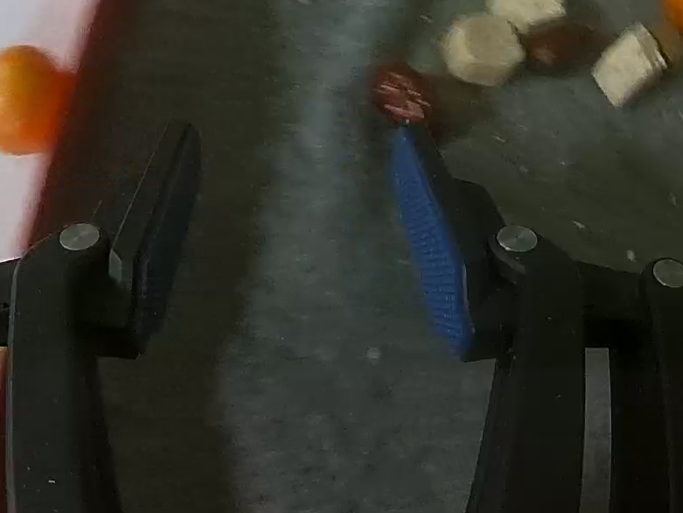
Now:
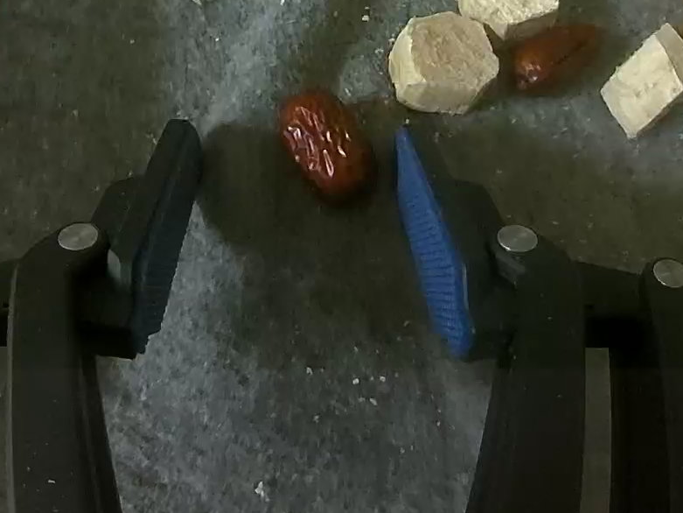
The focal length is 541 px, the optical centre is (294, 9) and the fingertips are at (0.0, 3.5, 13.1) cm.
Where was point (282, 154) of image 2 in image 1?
[375, 109]
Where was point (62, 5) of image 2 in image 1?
[197, 4]
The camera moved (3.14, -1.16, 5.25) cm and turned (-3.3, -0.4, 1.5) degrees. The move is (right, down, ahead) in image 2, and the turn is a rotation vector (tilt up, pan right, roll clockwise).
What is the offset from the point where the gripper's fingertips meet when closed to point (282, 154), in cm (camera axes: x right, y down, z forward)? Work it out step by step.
Same point in image 1: (375, 109)
Lens distortion: small
Corrected for the turn = (375, 109) rotated by (3.3, 0.4, -1.5) degrees = (380, 75)
Shift in x = 380 − 282 = 98 px
Pixels from centre = 380 − 294 = 86 px
Depth = (focal length × move right − pixels from centre × move ahead) / shift = (541 × 3.14 − 86 × 5.25) / 98 = (1698.74 − 451.5) / 98 = 1247.24 / 98 = 12.7 cm
Right of the camera = (x − centre x) × depth / focal length = (282 − 294) × 12.7 / 541 = -0.3 cm
Down from the camera = (y − centre y) × depth / focal length = (154 − 9) × 12.7 / 541 = 3.4 cm
From the fingertips = (right, down, depth) − fingertips = (-0.3, 3.4, 12.7) − (0.0, 3.5, 13.1) = (-0.3, -0.1, -0.4) cm
Between the fingers? yes
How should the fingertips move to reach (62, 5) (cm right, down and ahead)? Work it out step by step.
Same point in image 1: (197, 4)
Lens distortion: too large to triangulate
Depth ≈ 14.2 cm
Right of the camera ≈ -6.5 cm
Down from the camera ≈ -0.1 cm
From the fingertips = (right, down, depth) − fingertips = (-6.5, -0.1, 14.2) − (0.0, 3.5, 13.1) = (-6.5, -3.6, 1.1) cm
Between the fingers? no
